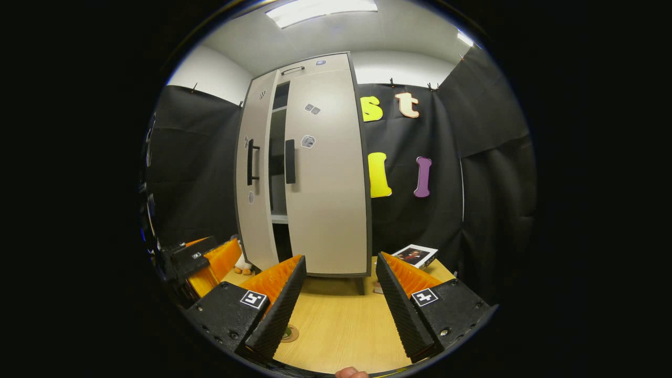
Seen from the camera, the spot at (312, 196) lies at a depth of 16.7 in.
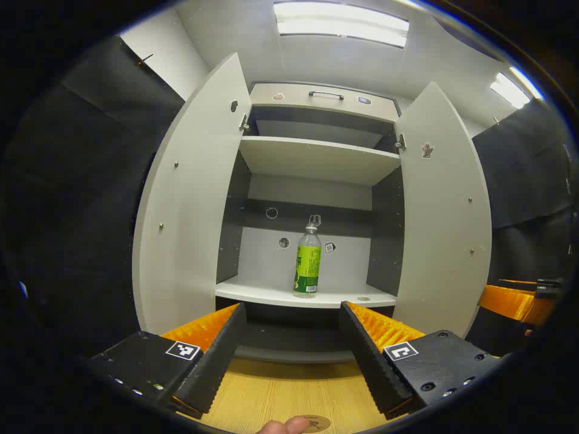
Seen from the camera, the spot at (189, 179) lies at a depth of 10.1 in.
